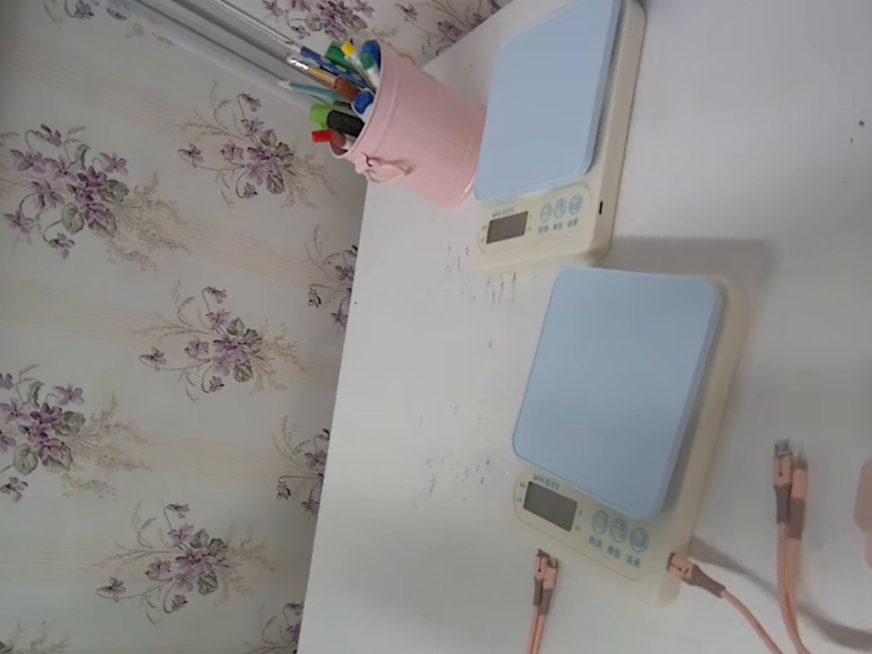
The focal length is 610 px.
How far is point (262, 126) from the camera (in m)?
0.730
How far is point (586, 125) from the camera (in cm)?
40.8
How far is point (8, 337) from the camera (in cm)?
58.8
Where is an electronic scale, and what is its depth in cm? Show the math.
Position in the image: (645, 336)
Endpoints: (583, 558), (658, 274)
Apparent span = √((658 − 583)² + (558 − 274)²) = 294 px
Actual span ≈ 16.3 cm
Depth = focal length × actual span ÷ apparent span = 610 × 16.3 ÷ 294 = 33.8 cm
